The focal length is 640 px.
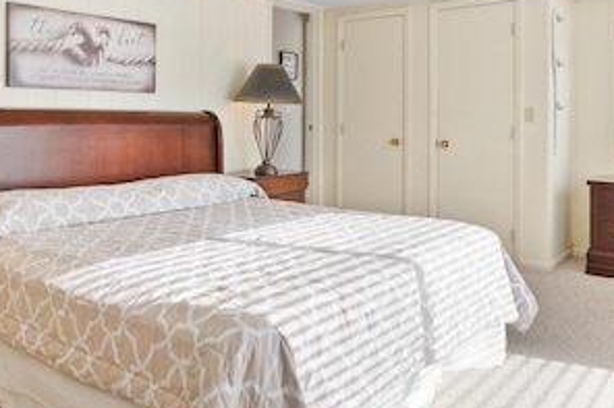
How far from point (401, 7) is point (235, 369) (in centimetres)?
437

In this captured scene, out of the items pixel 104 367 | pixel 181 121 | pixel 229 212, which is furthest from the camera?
pixel 181 121

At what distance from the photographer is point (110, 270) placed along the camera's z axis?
2.24m

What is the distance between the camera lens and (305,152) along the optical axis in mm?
6017

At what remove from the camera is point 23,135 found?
3325 mm

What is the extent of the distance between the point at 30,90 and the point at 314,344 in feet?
8.10

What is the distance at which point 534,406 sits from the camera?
9.11 feet

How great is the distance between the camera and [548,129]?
489 cm

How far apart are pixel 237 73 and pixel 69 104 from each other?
1.54 m

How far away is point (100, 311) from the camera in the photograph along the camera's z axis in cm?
198

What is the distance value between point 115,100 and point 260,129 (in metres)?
1.47

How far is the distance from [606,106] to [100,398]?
4.70 meters

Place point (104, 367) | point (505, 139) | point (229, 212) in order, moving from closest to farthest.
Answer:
point (104, 367)
point (229, 212)
point (505, 139)

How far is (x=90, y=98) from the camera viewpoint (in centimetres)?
381

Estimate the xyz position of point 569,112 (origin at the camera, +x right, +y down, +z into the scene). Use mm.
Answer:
(2092, -766, 5376)

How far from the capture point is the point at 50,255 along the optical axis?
7.90 feet

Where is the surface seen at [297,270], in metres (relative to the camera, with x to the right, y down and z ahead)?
(-0.04, 0.22, 2.29)

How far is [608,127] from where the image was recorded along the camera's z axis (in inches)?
211

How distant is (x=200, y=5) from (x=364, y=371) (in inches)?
127

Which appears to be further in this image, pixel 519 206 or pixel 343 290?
pixel 519 206

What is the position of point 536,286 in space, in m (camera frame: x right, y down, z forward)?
(1.50, 0.52, 4.57)

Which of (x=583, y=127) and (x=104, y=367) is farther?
(x=583, y=127)

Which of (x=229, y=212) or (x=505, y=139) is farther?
(x=505, y=139)
